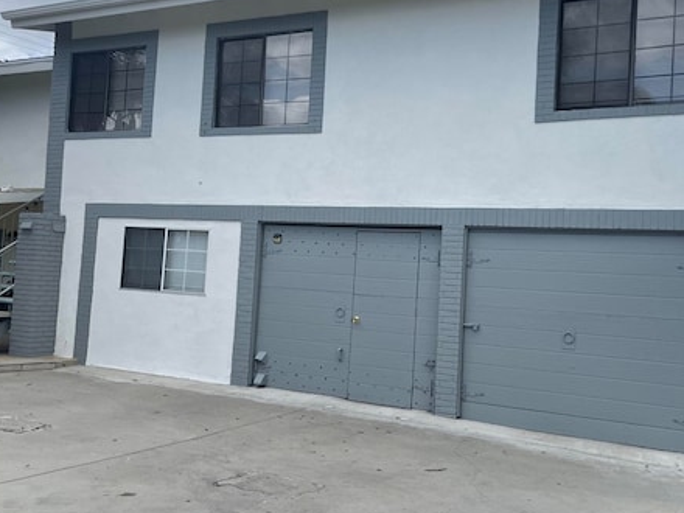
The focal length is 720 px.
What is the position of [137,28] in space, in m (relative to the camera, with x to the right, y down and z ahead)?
(-3.29, -3.67, 11.67)

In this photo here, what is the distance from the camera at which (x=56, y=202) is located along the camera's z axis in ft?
40.9

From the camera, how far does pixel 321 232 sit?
1007cm

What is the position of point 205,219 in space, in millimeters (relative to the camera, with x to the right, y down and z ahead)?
(-2036, -552, 10919)

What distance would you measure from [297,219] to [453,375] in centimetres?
309

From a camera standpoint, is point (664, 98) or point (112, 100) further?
point (112, 100)

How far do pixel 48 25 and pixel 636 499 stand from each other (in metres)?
11.5

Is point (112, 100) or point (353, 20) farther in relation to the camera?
point (112, 100)

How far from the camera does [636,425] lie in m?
7.71

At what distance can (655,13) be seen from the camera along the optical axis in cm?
788

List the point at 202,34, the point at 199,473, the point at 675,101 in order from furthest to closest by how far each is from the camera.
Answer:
the point at 202,34, the point at 675,101, the point at 199,473

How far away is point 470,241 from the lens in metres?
8.85

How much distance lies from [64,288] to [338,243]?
517 cm

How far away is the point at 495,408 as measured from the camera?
8594mm

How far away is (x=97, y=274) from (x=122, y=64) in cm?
348

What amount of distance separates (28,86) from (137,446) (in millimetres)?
10486

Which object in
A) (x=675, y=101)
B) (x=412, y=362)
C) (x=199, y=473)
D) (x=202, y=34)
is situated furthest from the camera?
(x=202, y=34)

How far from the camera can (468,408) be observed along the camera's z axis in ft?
28.8

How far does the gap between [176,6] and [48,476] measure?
23.8 ft

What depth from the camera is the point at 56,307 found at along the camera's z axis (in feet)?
40.1

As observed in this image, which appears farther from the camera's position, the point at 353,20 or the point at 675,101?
the point at 353,20

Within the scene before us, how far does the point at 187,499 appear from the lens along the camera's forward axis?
218 inches

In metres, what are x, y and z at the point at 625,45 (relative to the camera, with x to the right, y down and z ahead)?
(3.23, -2.40, 8.00)
